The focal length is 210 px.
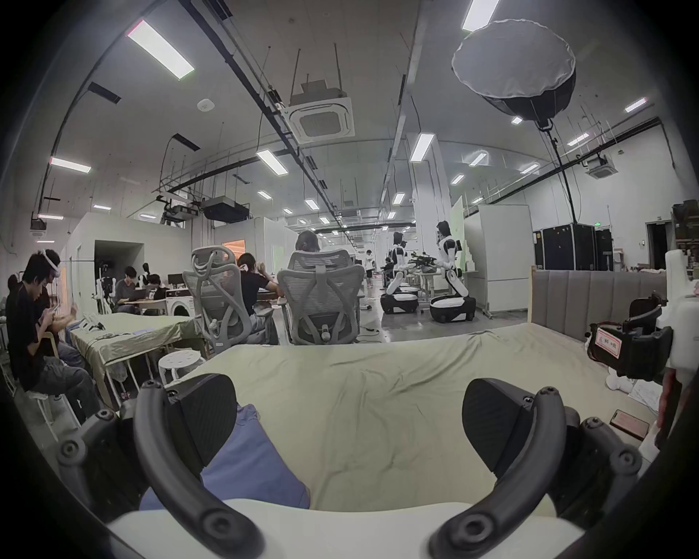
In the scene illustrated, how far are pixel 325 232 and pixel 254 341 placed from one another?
7.043 m

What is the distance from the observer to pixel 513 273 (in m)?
2.640

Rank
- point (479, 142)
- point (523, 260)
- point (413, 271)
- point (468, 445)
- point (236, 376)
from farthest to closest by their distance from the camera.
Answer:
point (479, 142), point (413, 271), point (523, 260), point (236, 376), point (468, 445)

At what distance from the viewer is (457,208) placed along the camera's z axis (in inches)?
137.30

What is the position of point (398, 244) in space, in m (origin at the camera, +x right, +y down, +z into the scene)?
(0.933, -0.686, 3.863)

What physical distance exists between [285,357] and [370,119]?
19.308ft

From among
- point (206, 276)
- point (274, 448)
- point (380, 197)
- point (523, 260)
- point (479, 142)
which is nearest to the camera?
point (274, 448)

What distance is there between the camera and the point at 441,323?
2865 millimetres

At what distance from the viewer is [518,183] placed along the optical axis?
221.62 inches

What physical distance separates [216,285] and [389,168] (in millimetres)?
6416

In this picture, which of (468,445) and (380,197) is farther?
(380,197)

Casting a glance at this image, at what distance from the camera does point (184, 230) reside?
5681 mm

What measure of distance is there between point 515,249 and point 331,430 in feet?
11.583

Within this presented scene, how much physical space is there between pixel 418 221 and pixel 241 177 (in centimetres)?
646.9

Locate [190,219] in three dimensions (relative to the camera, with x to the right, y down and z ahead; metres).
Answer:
(-5.738, -2.195, 5.830)

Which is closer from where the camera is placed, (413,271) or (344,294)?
(344,294)

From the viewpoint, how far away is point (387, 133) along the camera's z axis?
5.072 m

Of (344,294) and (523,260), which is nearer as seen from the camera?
(344,294)

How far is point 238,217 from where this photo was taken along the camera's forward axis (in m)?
6.454

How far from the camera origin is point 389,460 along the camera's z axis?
34.7 cm

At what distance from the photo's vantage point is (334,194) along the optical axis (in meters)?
8.063

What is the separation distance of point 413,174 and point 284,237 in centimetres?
509.2

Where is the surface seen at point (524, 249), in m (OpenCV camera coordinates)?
(2.802, -0.500, 2.544)
